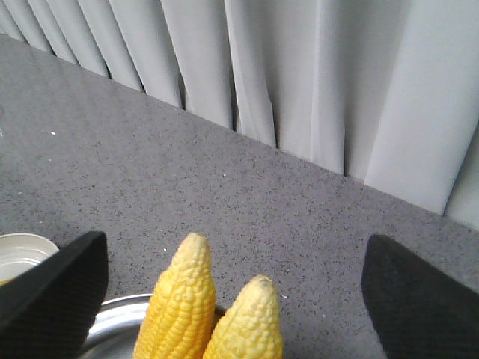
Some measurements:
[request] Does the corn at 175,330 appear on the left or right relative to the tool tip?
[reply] left
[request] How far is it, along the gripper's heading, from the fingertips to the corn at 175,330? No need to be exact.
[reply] Estimated 7 centimeters.
